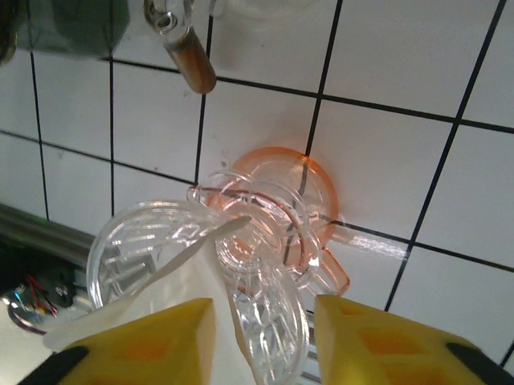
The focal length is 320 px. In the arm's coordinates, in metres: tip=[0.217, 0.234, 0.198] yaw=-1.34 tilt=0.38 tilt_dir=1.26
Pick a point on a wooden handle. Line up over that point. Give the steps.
Wooden handle: at (188, 54)
Spot straight below the gripper: (334, 179)
Offset right in the picture ≈ -0.081 m
Offset up in the picture ≈ 0.091 m
Picture right, in the arm's axes = (cos(yaw), sin(yaw)) = (cos(-1.34), sin(-1.34)) = (0.229, -0.973)
Picture up, in the arm's axes = (-sin(yaw), cos(yaw)) = (0.973, 0.229)
Move = offset right × picture right + offset up × picture up = -0.081 × (0.229, -0.973) + 0.091 × (0.973, 0.229) = (0.070, 0.100) m
Target = tip + move = (0.217, 0.234) + (0.070, 0.100) = (0.287, 0.334) m
Distance to move = √(0.070² + 0.100²) = 0.122 m
Lined up already (within 0.02 m)? 0.122 ≥ 0.02, so no
